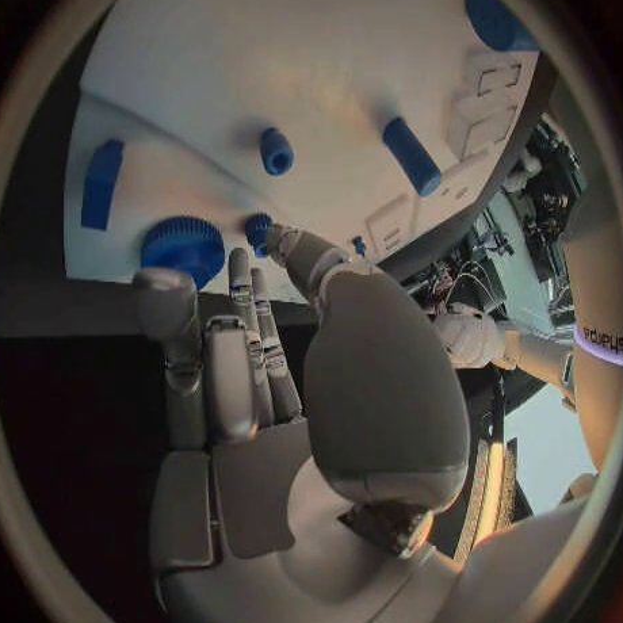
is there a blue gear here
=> Yes.
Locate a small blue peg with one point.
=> (259, 230)
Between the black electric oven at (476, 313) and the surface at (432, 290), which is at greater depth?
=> Can't see any black electric oven.
